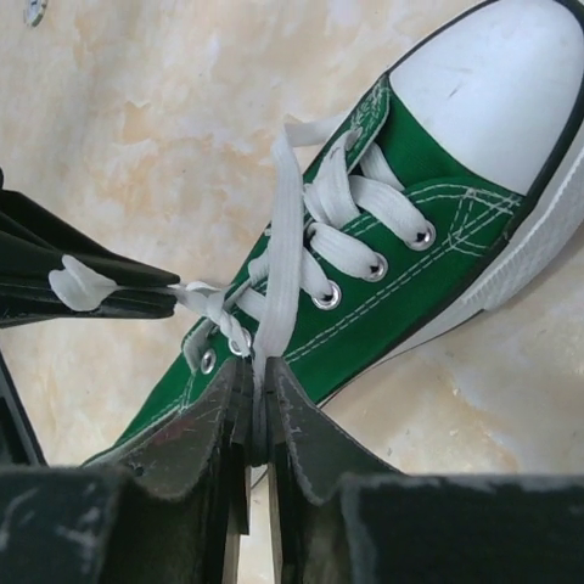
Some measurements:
If only the right half of the picture were kept, would the white toe cap at x=487, y=84 be cropped out?
[1] no [2] yes
1

For someone standing behind the camera and looking the same way, is the white toe cap at x=487, y=84 to their left or right?
[1] left [2] right
2

Which way must the camera pan, left or right, for the shoe to arrive at the middle of the frame?
[1] right [2] left
1

